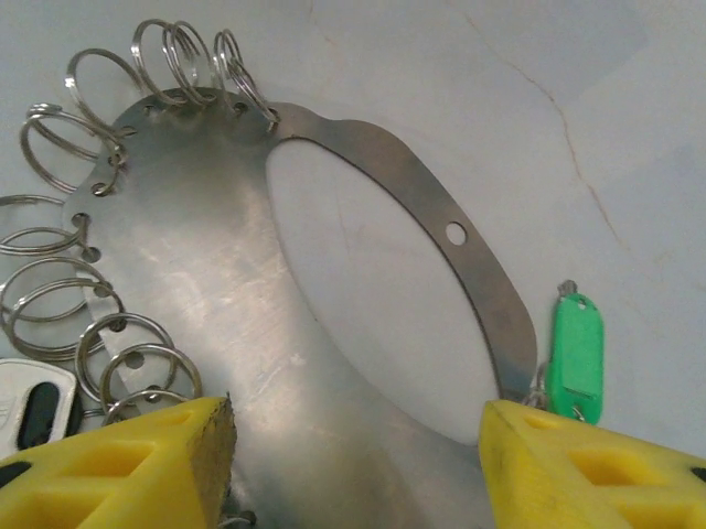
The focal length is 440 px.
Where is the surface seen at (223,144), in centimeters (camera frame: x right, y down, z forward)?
(-3.9, -3.7, 13.3)

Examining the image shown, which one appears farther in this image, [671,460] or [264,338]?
[264,338]

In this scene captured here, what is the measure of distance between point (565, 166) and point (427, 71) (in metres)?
0.072

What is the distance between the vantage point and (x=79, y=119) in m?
0.119

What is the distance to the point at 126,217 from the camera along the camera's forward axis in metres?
0.117

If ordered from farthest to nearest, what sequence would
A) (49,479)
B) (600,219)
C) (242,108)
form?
(600,219) > (242,108) > (49,479)

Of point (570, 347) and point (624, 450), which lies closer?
point (624, 450)

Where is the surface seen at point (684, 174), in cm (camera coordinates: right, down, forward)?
(16.6, -4.5, 21.4)

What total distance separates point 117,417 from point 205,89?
0.097 metres

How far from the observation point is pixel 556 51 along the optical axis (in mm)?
205

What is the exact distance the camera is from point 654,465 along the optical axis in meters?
0.065

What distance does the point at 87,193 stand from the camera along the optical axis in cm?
11.5

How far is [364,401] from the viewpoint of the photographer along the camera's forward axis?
0.126 meters

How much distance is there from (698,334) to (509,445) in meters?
0.161

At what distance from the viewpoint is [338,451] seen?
12.0 centimetres

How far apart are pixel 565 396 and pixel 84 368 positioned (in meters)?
0.147

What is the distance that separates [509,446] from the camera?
7.9 cm

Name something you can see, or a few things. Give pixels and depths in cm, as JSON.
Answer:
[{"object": "metal plate", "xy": [210, 276], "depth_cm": 12.1}, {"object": "green-headed key", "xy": [576, 357], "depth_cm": 15.4}]
